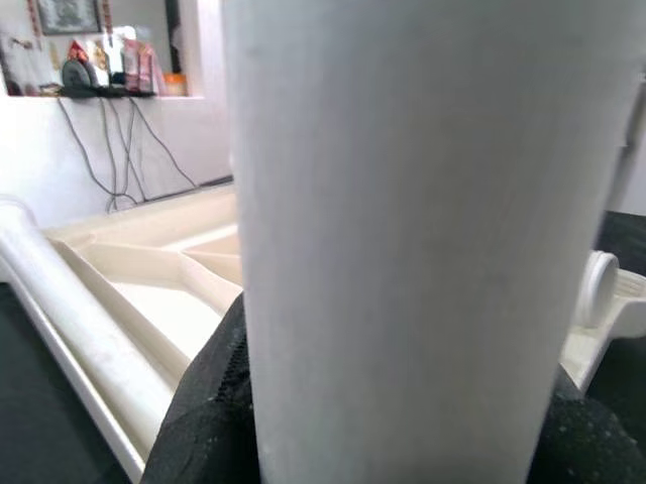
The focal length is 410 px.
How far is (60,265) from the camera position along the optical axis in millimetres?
295

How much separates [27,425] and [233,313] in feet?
0.684

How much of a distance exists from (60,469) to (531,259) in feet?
0.761

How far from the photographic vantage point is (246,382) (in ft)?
0.208

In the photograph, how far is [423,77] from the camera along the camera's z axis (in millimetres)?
40

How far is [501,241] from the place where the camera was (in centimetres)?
4.6

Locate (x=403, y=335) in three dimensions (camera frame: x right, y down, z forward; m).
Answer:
(0.010, 0.012, 0.051)

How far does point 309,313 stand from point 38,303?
11.24 inches

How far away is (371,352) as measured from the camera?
53 millimetres

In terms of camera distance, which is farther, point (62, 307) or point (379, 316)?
point (62, 307)

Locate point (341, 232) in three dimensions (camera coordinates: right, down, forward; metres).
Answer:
(0.002, -0.001, 0.047)

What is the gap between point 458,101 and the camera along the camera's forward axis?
4.1 cm

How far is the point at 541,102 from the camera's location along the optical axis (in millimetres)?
41

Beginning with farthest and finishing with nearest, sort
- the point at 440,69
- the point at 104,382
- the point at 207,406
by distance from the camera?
the point at 104,382, the point at 207,406, the point at 440,69

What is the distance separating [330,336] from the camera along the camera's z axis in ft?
0.174

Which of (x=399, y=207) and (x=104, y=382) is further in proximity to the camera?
(x=104, y=382)

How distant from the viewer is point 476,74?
40 millimetres

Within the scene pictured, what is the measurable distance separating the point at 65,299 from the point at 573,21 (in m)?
0.300

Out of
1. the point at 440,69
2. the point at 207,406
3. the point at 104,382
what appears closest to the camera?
the point at 440,69

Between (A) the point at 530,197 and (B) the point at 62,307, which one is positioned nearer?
(A) the point at 530,197

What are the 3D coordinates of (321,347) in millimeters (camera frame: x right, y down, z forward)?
(0, 14, 54)
